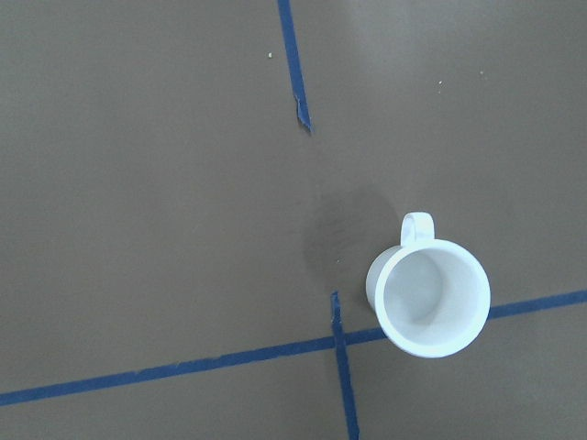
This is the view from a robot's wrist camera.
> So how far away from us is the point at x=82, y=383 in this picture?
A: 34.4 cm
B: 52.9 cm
A: 34.4 cm
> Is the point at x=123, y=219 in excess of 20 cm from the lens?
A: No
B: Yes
B: Yes
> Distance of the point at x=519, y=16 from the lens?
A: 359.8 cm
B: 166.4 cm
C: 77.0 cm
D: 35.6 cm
D: 35.6 cm
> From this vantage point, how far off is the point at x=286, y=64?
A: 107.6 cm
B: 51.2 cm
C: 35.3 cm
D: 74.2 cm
C: 35.3 cm
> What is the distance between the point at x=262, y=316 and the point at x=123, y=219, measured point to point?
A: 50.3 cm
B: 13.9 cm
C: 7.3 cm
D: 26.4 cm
B: 13.9 cm
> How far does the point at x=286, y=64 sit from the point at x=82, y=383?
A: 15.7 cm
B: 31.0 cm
B: 31.0 cm
